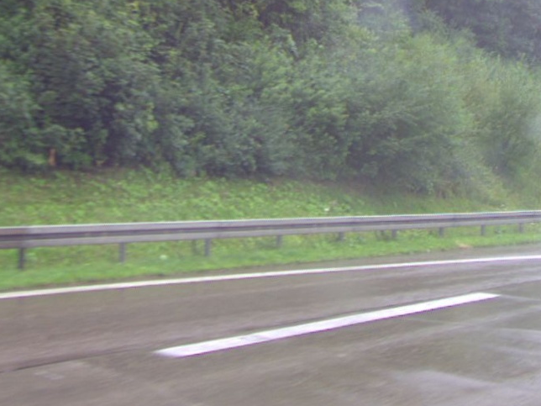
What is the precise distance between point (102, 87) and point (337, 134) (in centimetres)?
916

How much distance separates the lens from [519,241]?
21746 millimetres

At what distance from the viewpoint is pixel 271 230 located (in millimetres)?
15681

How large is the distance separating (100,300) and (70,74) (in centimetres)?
862

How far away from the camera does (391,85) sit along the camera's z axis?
85.4ft

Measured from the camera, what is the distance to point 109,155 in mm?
19320

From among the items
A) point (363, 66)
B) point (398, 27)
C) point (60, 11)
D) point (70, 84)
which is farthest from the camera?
point (398, 27)

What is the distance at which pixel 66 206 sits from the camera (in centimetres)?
1654

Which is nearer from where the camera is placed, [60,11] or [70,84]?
[70,84]

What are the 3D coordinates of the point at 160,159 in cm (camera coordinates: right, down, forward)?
(-266, -103, 2022)

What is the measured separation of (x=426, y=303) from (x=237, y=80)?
43.5 feet

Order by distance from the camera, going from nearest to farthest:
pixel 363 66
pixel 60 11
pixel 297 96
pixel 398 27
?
pixel 60 11 → pixel 297 96 → pixel 363 66 → pixel 398 27

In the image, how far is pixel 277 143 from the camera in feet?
73.9

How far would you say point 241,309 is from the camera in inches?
372

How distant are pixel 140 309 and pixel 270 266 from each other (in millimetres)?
5602

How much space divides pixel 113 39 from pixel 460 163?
15903 mm

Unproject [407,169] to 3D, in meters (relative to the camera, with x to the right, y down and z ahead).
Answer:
(3.93, -0.98, 26.35)

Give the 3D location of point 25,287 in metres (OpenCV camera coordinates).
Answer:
(-3.15, 1.08, 10.48)

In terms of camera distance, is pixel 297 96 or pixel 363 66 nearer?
pixel 297 96

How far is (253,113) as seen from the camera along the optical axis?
22.3 metres

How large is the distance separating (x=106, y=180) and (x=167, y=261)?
572 cm

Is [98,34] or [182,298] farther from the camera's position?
[98,34]

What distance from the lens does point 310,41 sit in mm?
26662
